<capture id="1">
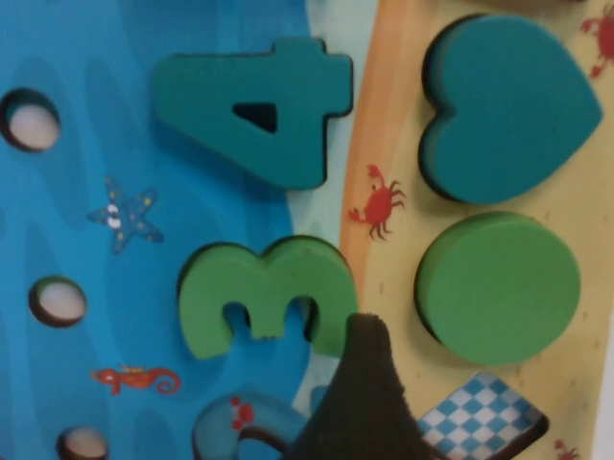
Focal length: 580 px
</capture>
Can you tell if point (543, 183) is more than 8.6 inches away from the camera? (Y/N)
N.

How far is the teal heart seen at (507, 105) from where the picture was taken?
4.7 inches.

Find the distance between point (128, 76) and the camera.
4.8 inches.

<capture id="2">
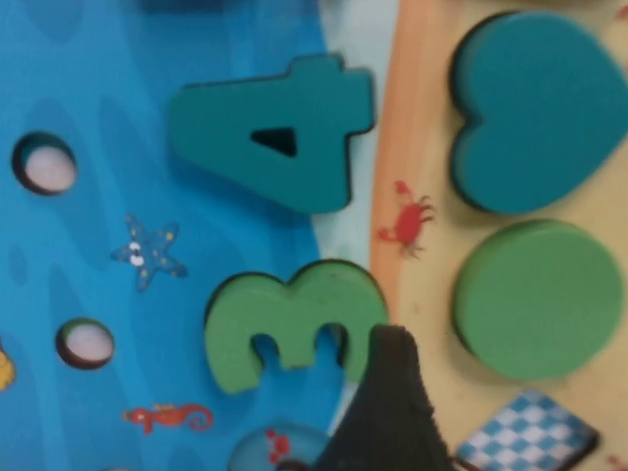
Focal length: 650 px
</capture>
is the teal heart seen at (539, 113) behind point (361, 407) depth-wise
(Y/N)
Y.

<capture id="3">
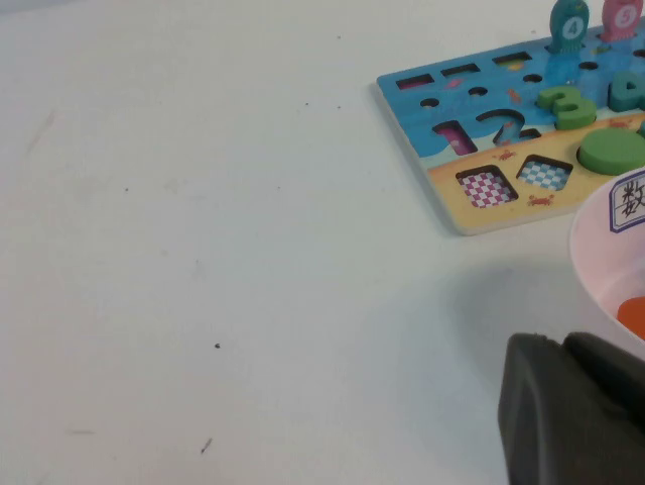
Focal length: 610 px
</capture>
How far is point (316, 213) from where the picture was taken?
14.1 inches.

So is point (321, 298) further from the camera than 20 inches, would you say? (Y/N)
N.

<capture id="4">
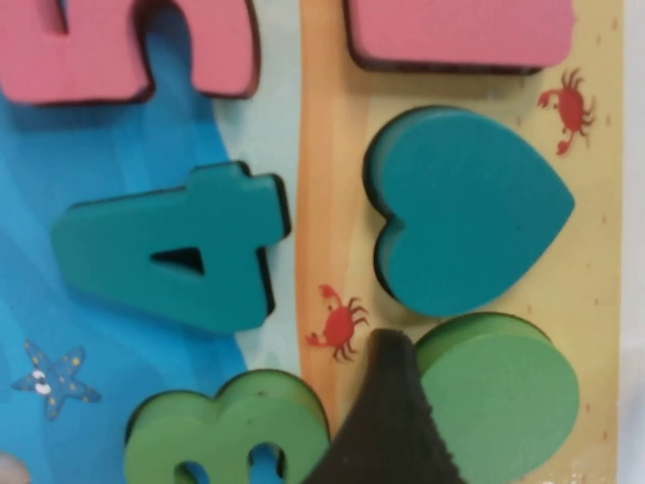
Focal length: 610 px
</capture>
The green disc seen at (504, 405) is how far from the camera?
4.8 inches.

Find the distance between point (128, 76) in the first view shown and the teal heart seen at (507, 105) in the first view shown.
3.1 inches.

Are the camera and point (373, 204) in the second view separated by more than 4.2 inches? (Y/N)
Y.

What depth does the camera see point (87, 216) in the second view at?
5.5 inches.

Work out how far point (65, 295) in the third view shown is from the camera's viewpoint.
13.4 inches.

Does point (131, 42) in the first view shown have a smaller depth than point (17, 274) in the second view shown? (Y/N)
Y.

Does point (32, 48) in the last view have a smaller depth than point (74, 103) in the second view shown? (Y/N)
Y.

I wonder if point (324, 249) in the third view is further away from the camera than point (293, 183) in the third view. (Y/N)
N.

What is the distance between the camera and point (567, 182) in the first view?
5.2 inches.

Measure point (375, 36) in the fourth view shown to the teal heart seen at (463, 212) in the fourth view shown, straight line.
1.3 inches.

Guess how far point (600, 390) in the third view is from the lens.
3.6 inches.

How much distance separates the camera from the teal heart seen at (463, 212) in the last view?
4.3 inches.

